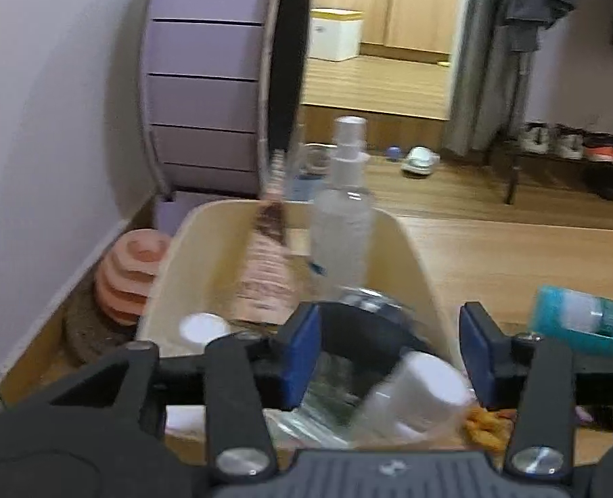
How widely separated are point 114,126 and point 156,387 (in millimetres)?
1200

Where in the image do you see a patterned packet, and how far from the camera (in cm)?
(264, 270), 30.5 cm

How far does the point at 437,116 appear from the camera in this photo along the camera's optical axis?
211.0cm

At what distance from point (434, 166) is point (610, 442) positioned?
1.82 metres

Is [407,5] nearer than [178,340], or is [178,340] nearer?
[178,340]

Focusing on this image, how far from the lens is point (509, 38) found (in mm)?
1621

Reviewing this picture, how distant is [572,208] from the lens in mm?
1772

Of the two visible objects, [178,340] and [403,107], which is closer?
[178,340]

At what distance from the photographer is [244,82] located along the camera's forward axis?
0.97 meters

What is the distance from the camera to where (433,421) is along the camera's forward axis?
0.18 meters

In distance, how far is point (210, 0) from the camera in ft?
3.08

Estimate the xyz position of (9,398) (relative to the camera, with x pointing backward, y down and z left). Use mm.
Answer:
(-801, 290, 568)

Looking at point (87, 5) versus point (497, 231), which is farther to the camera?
point (87, 5)

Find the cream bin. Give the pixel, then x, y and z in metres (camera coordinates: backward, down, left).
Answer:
(180, 250), at (-0.288, 0.002, 0.074)

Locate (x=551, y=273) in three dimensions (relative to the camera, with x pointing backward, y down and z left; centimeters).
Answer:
(-40.4, 2.5, -21.2)

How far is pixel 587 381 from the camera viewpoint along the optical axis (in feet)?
0.28

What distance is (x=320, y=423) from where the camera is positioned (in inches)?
7.13

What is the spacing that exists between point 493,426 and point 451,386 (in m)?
0.09

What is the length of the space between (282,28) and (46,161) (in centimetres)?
100.8

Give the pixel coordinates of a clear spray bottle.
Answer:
(343, 215)
